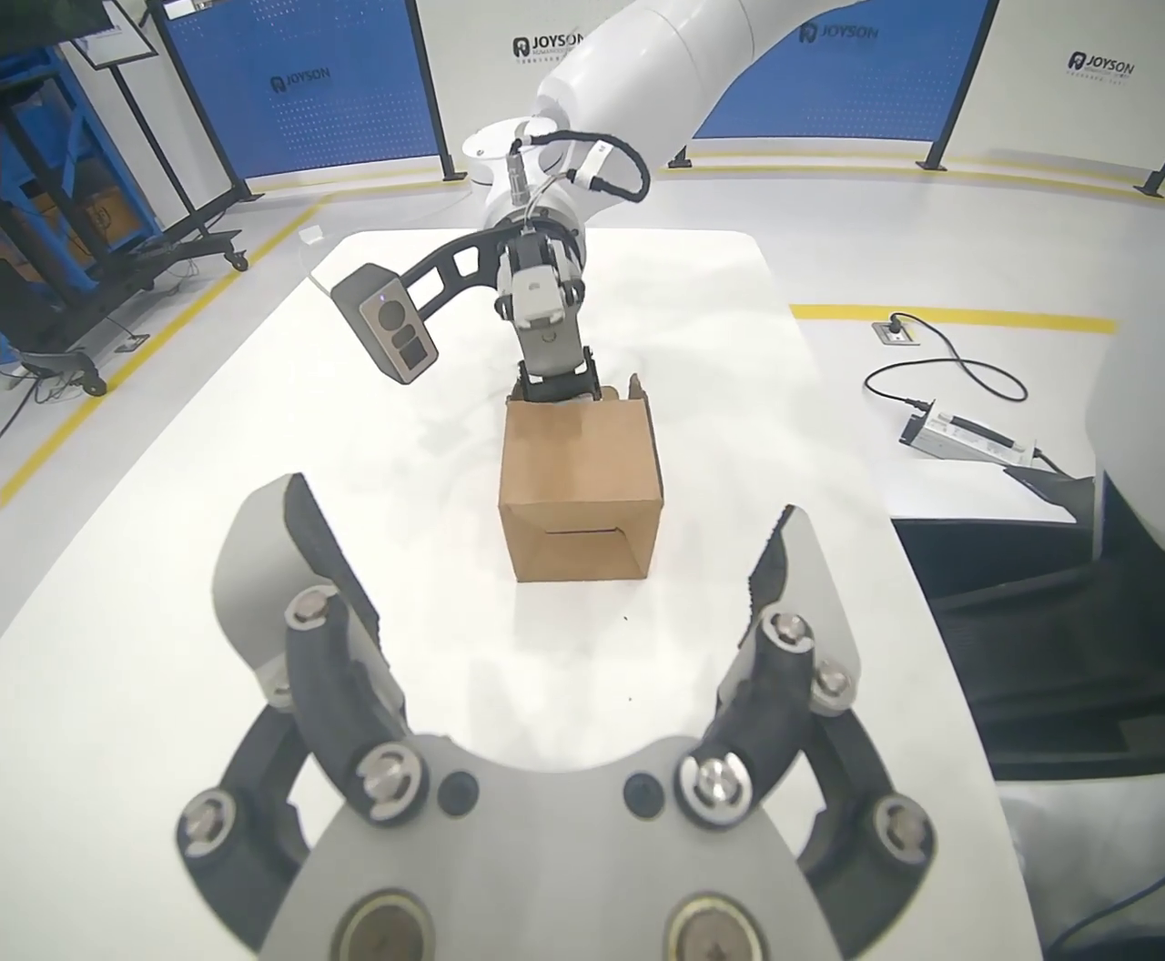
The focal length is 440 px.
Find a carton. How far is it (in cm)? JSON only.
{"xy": [582, 454], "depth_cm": 22.9}
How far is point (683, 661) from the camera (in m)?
0.238
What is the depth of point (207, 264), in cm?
223.1
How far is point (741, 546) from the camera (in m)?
0.283
